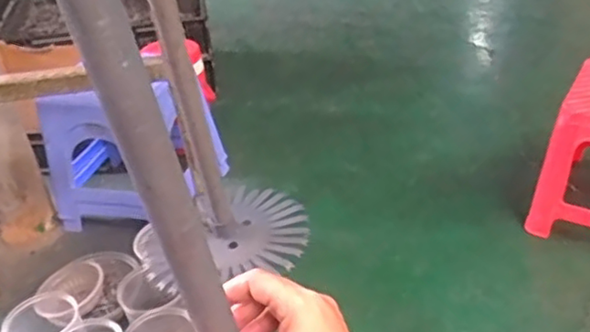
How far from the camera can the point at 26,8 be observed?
181.4cm

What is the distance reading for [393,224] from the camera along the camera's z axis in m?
1.215

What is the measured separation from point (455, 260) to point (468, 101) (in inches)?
25.10

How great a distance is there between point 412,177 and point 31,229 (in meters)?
0.780

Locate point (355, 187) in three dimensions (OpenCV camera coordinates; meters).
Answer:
(0.133, 0.046, 1.320)

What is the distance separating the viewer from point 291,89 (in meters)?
1.770

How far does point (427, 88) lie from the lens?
5.544 ft

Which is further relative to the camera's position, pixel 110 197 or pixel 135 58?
pixel 110 197

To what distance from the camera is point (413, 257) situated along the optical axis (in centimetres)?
114.0

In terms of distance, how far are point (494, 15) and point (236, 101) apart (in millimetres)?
932

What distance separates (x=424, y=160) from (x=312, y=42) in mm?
782

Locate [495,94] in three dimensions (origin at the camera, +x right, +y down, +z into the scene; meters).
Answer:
(0.557, -0.197, 1.681)

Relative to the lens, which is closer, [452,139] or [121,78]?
[121,78]

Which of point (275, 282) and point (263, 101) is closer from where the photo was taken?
point (275, 282)

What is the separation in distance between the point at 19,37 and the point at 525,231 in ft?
4.370

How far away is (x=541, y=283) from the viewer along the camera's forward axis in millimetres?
1065

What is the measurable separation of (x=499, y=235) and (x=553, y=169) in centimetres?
17.4

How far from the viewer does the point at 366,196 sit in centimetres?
129.4

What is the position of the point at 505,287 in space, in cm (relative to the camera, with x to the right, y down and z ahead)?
(37.6, 21.6, 106.5)

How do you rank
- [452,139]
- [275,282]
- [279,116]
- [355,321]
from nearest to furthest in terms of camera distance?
[275,282] < [355,321] < [452,139] < [279,116]

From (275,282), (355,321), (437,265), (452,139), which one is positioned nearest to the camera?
(275,282)

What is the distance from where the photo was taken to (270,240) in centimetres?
79.6

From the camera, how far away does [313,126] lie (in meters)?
1.589
